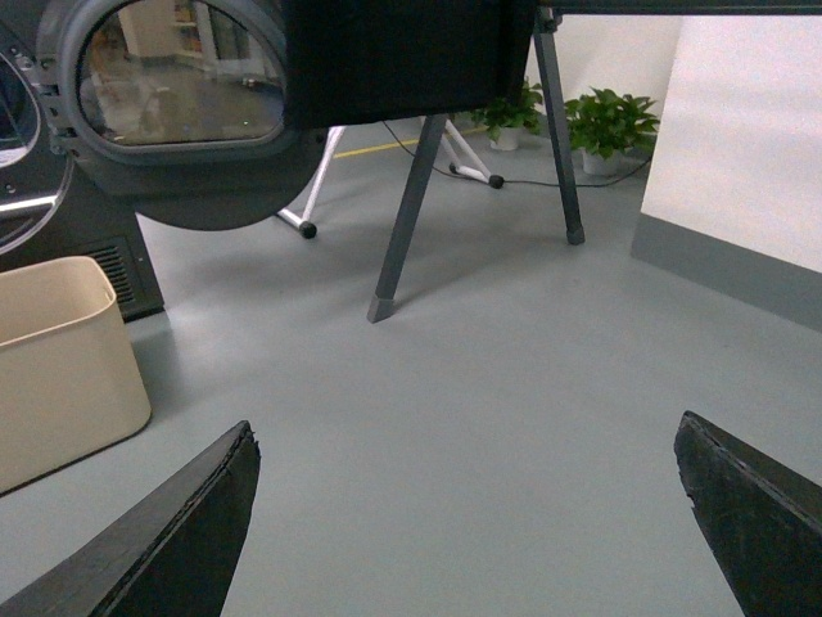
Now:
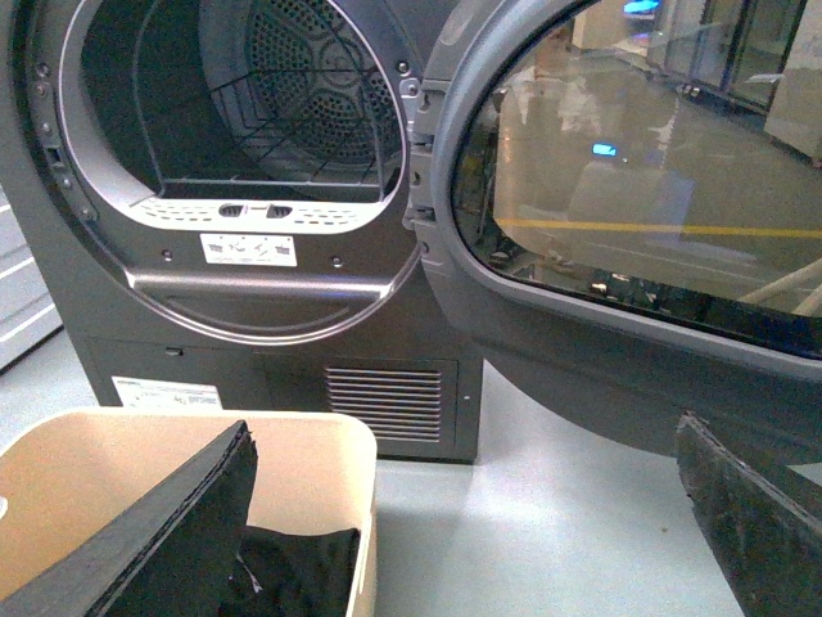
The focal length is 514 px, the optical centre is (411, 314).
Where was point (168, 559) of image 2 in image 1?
on the gripper
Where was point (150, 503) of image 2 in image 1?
on the gripper
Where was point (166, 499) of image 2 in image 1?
on the gripper
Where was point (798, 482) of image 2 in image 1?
on the gripper
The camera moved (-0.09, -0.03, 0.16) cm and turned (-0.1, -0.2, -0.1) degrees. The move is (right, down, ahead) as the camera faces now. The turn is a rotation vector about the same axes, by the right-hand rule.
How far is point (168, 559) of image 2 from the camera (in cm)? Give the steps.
In image 1: it moves with the camera, so can't triangulate
Estimated depth ≈ 7.0 cm
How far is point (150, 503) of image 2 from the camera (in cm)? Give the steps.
In image 1: it moves with the camera, so can't triangulate
Estimated depth ≈ 7.4 cm
